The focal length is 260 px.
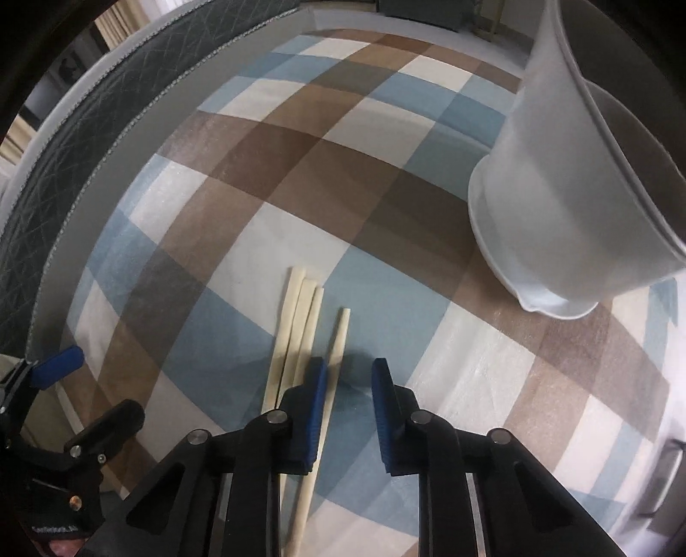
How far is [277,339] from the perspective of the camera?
5.12 inches

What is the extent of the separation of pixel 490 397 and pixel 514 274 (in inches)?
2.52

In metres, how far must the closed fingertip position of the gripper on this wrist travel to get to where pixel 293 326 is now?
0.037

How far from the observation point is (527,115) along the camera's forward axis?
0.064 metres

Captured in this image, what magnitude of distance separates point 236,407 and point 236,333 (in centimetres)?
4.0

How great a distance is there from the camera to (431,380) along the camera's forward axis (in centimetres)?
12.1

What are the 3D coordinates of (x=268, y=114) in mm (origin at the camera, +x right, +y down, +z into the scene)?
(-67, -150, 171)

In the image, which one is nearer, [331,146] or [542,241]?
[542,241]

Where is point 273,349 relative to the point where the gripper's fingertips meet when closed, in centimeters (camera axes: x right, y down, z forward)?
(-4.0, -1.0, 0.0)

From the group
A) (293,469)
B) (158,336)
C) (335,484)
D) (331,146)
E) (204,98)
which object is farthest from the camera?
(204,98)

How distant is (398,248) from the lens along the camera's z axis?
0.138 meters

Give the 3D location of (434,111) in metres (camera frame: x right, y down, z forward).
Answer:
(0.067, -0.147, 0.163)

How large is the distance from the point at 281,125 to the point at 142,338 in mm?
183

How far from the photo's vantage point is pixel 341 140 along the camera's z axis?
0.158m

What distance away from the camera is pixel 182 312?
13.7 cm

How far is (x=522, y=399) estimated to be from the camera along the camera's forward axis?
0.115 m

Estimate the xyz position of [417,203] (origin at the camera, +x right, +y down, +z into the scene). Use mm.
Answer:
(39, -55, 144)

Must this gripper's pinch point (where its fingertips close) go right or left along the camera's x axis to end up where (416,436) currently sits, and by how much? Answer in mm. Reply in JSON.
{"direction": "right", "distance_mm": 20}

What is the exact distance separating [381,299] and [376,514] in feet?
0.388

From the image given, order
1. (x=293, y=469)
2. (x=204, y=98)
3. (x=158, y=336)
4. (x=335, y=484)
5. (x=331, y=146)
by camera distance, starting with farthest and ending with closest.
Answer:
(x=204, y=98) → (x=331, y=146) → (x=158, y=336) → (x=335, y=484) → (x=293, y=469)

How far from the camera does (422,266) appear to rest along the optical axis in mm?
135

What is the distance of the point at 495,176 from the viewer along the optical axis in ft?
0.325

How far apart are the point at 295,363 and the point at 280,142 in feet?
0.493

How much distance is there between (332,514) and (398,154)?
0.219 meters

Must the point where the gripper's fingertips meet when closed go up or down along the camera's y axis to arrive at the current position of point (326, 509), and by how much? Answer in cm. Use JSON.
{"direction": "down", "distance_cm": 7.6}

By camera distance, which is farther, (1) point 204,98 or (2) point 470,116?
(1) point 204,98
